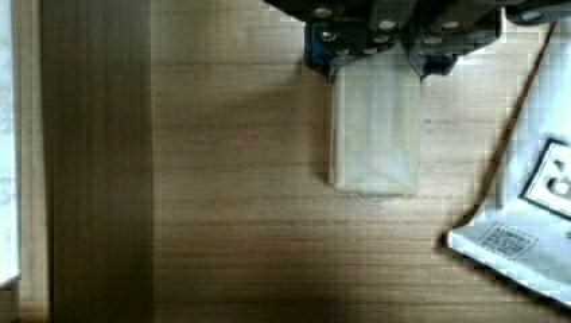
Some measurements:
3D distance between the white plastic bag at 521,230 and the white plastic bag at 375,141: 76 mm
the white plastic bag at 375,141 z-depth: 147 mm
